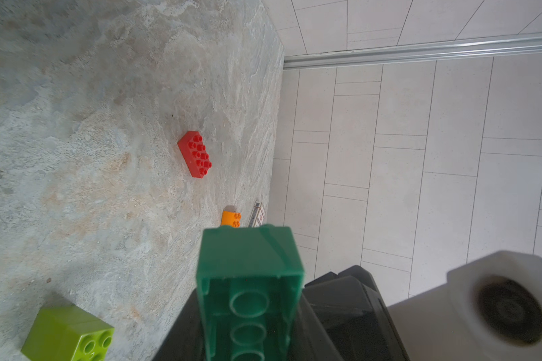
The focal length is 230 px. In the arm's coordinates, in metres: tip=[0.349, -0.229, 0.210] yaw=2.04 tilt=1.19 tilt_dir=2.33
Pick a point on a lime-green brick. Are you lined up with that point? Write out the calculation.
Lime-green brick: at (68, 334)
Where the gripper would land if lowered vertically: (15, 223)
Offset right in the image ≈ 0.005 m
Offset up in the image ≈ -0.085 m
Image right, in the arm's axes = (cos(yaw), sin(yaw)) = (cos(2.04), sin(2.04)) = (-0.452, 0.892)
Image up, in the arm's axes = (-sin(yaw), cos(yaw)) = (-0.892, -0.452)
Move = offset right × image right + offset up × image up = 0.005 × (-0.452, 0.892) + (-0.085) × (-0.892, -0.452) = (0.074, 0.043) m
New position = tip + move = (0.349, -0.229) + (0.074, 0.043) = (0.423, -0.186) m
Length of the move = √(0.074² + 0.043²) = 0.086 m
Lined up (within 0.02 m)? 0.086 ≥ 0.02, so no
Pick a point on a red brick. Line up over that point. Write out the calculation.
Red brick: at (195, 154)
Where the gripper would land if lowered vertically: (15, 223)
Offset right in the image ≈ 0.192 m
Offset up in the image ≈ 0.026 m
Image right, in the arm's axes = (cos(yaw), sin(yaw)) = (cos(2.04), sin(2.04)) = (-0.452, 0.892)
Image up, in the arm's axes = (-sin(yaw), cos(yaw)) = (-0.892, -0.452)
Move = offset right × image right + offset up × image up = 0.192 × (-0.452, 0.892) + 0.026 × (-0.892, -0.452) = (-0.110, 0.160) m
New position = tip + move = (0.349, -0.229) + (-0.110, 0.160) = (0.239, -0.069) m
Length of the move = √((-0.110)² + 0.160²) = 0.194 m
Lined up before the move (within 0.02 m)? 0.194 ≥ 0.02, so no
